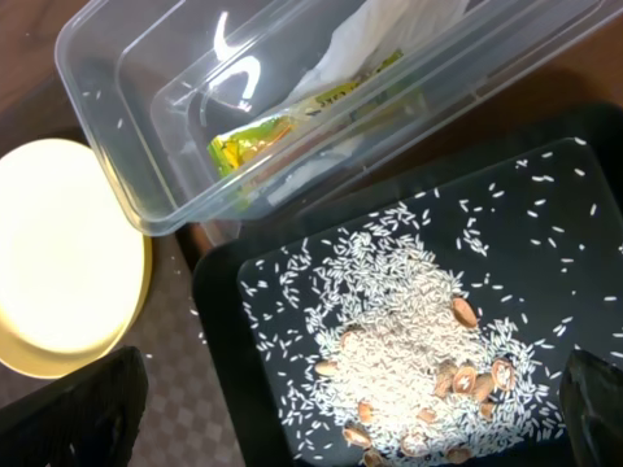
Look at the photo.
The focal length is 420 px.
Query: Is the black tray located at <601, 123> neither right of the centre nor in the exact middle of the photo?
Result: no
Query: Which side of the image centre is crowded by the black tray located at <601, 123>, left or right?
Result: right
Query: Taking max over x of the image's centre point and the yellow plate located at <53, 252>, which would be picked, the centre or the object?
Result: the centre
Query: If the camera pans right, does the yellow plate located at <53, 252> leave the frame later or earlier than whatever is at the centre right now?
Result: earlier
